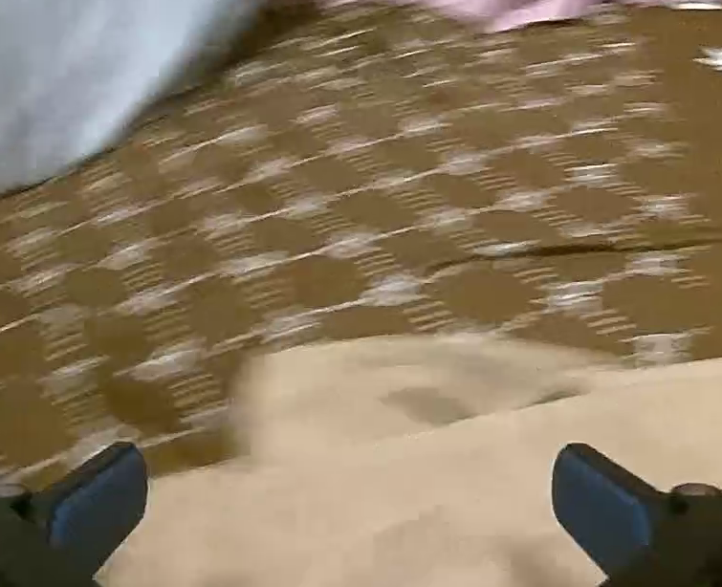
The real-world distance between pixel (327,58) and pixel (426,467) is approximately 64.4 centimeters.
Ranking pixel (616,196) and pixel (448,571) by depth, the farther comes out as pixel (616,196).
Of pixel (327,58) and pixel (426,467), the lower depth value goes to pixel (426,467).
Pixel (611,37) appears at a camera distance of 82.8 centimeters.
